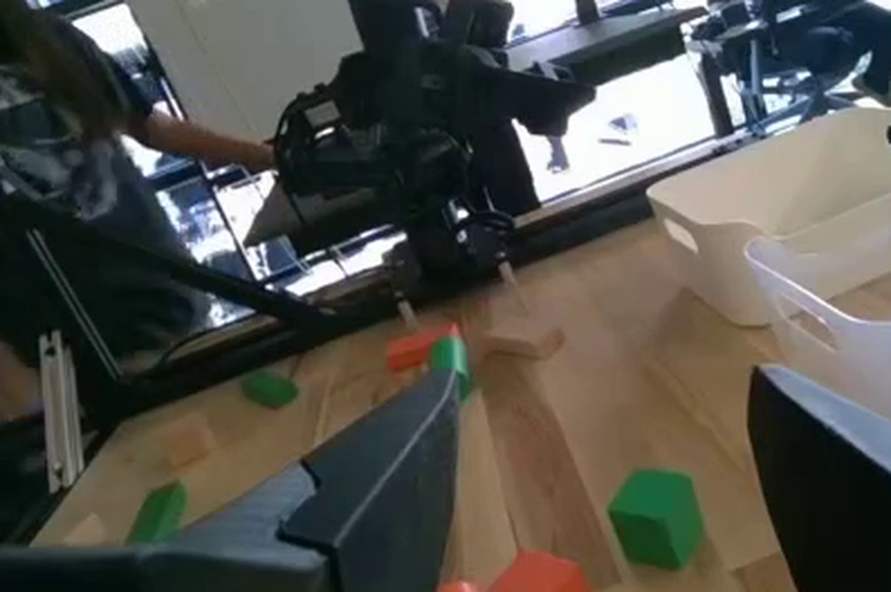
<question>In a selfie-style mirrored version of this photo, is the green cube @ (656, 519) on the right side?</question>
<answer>No.</answer>
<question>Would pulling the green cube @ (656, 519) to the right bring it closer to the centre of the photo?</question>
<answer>No.</answer>
